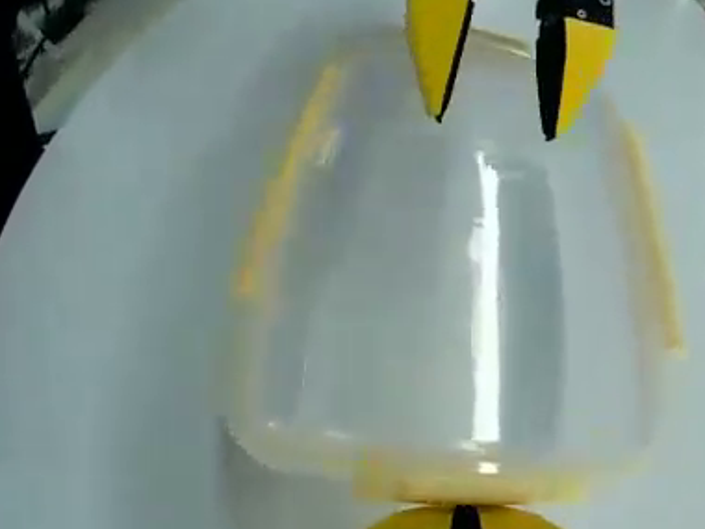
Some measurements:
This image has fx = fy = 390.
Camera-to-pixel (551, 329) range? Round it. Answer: 18 cm.
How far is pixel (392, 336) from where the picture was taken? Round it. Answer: 18 cm.
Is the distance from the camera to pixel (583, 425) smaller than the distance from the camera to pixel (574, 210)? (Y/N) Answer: Y.
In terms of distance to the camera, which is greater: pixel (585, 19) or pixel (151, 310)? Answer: Pixel (151, 310).
